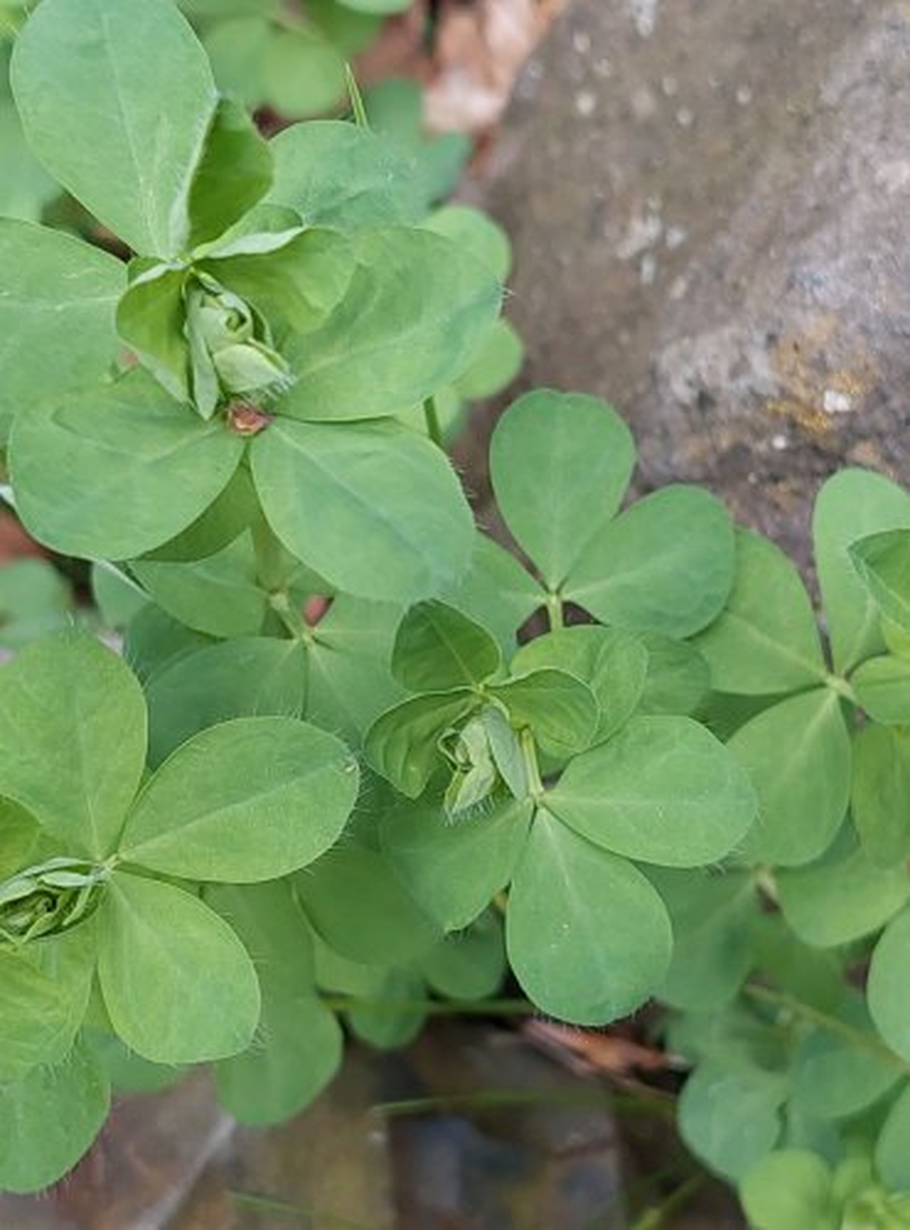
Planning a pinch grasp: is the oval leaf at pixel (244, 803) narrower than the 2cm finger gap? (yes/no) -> yes
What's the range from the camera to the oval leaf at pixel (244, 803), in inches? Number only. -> 5.8
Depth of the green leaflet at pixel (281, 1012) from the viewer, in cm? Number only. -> 18.1
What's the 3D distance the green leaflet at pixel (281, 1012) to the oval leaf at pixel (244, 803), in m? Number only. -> 0.039
